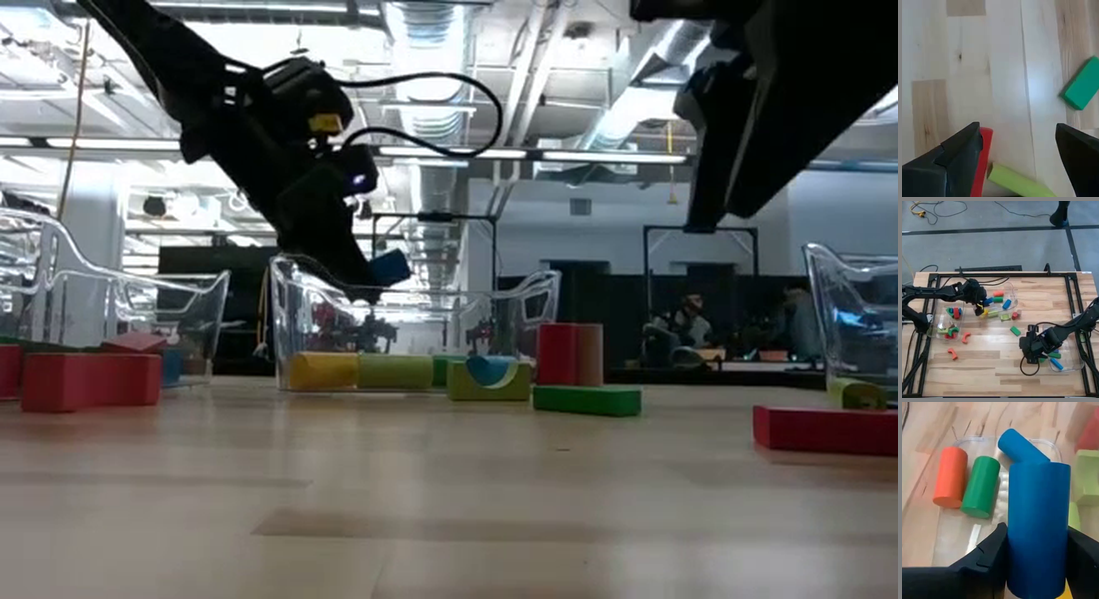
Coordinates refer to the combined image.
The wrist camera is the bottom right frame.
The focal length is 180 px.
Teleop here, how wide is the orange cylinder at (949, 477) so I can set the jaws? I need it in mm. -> 30
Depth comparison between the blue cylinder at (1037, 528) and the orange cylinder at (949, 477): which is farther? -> orange cylinder
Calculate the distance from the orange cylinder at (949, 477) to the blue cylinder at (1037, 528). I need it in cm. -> 13.4
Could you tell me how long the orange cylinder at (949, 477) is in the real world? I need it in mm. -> 67
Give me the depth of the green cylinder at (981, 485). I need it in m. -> 0.179
